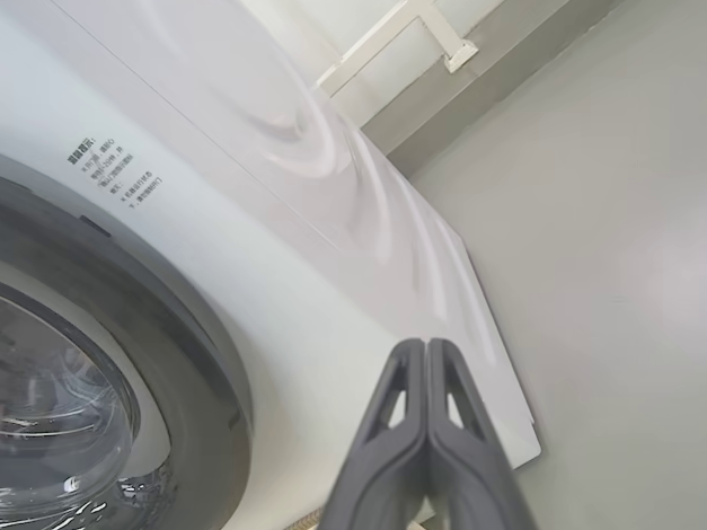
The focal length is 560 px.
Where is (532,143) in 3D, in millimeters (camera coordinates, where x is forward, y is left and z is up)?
(990, -318, 217)

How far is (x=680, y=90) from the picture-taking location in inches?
31.40

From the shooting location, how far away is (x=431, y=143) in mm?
1224

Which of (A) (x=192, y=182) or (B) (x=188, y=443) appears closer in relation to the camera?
(A) (x=192, y=182)

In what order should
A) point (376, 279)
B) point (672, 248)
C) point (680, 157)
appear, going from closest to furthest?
point (376, 279) < point (672, 248) < point (680, 157)

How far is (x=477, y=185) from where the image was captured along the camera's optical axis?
1029 millimetres

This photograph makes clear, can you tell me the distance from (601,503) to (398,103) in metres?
1.071

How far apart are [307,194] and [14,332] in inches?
10.34

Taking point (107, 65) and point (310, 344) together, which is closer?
point (107, 65)

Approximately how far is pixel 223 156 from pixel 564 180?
61.9 centimetres

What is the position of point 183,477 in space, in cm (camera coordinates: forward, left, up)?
(46.4, 14.3, -17.8)

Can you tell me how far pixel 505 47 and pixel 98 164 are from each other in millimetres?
987

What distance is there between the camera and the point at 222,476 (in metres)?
0.454

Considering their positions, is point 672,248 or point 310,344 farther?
point 672,248

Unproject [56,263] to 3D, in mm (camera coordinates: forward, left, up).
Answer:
(351, 178, 0)

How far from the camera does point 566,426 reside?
1.896 ft

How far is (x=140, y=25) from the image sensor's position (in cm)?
42.8

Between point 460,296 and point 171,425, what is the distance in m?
0.378

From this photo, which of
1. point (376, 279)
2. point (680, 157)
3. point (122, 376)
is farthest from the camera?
point (680, 157)

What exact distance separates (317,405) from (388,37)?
0.983 metres

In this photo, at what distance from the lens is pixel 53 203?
349 millimetres

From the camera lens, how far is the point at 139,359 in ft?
1.293

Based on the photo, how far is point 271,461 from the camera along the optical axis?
1.702 feet
